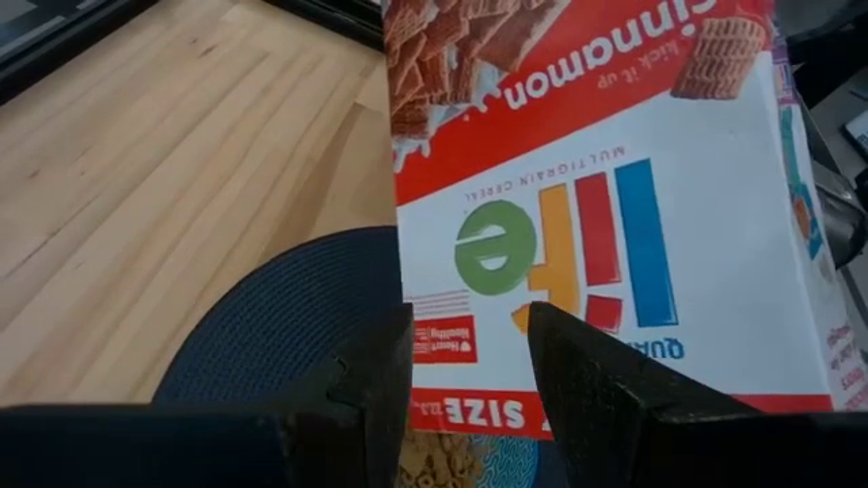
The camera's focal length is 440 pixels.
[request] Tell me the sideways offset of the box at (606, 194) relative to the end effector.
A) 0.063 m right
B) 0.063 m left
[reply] A) 0.063 m right
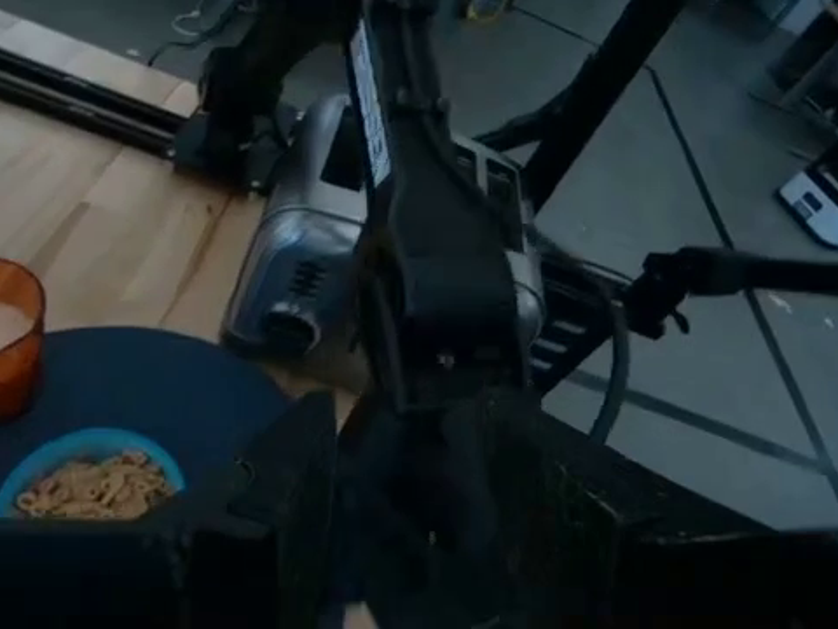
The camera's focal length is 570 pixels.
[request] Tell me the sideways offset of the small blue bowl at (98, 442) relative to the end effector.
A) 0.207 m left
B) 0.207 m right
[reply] A) 0.207 m left
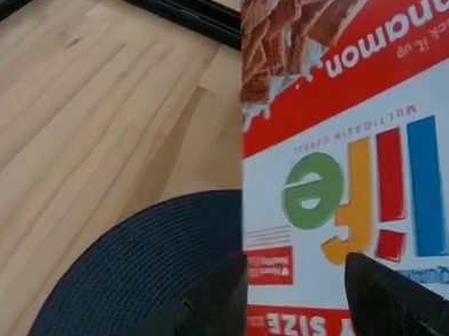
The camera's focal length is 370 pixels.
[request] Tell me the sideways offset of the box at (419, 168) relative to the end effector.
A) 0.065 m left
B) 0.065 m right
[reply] B) 0.065 m right
